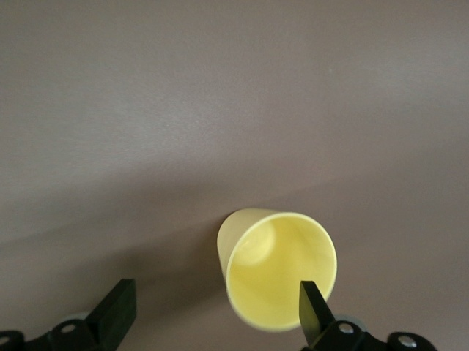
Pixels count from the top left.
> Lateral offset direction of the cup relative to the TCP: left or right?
Right.
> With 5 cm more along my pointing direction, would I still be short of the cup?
Yes.
